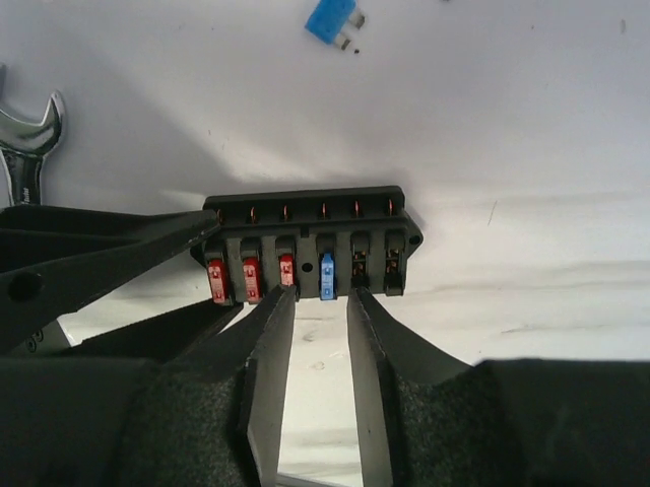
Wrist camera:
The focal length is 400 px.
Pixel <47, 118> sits 0.167 m from the camera.
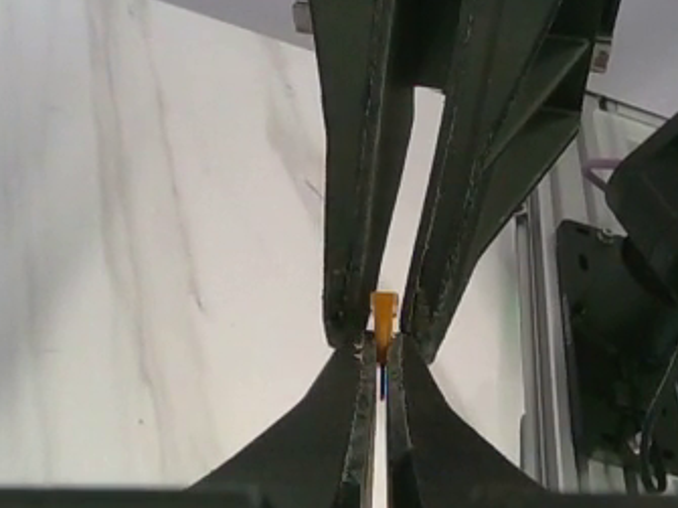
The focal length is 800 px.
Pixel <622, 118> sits 0.722 m from the camera.
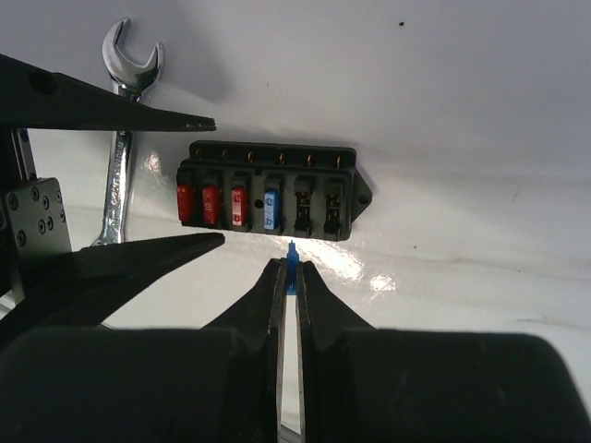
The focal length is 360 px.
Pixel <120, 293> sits 0.151 m from the camera.
